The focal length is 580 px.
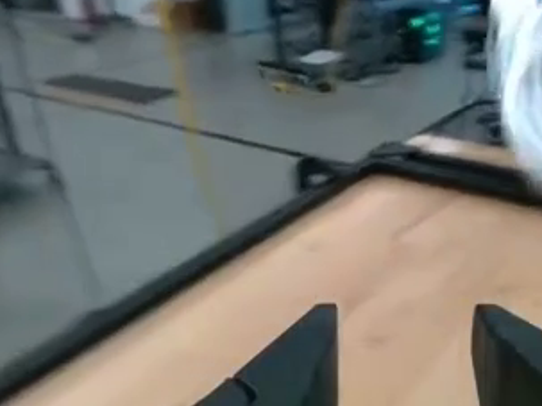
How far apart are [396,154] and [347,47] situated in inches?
168.08

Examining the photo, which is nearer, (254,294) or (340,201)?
(254,294)

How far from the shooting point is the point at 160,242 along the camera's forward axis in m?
2.63

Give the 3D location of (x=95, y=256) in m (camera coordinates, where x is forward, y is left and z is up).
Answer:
(2.575, 0.733, -0.231)

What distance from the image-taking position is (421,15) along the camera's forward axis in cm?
489.3

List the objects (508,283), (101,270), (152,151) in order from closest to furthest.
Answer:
(508,283) < (101,270) < (152,151)

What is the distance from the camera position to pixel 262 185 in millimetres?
3087

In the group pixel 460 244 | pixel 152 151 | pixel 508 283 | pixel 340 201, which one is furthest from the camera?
pixel 152 151

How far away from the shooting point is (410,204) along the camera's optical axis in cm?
73.0

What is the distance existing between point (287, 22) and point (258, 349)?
5.11m

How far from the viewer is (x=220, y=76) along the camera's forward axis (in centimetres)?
519.1

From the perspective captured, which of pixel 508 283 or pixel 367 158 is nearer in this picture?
pixel 508 283

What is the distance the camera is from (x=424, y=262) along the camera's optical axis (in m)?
0.60

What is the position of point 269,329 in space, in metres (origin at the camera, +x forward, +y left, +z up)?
(0.523, 0.000, -0.114)

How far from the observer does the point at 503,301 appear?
0.53 meters

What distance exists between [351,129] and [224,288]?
3.21 metres

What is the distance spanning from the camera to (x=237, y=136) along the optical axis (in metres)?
3.77

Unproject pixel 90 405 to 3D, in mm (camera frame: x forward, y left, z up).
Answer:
(460, 137, -156)

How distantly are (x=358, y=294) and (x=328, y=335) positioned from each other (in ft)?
1.57

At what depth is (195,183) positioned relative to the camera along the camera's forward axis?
3.20 metres

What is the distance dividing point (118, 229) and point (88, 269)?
329mm

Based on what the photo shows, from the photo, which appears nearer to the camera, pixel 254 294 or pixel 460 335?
pixel 460 335

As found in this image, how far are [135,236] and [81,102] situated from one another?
2377 mm
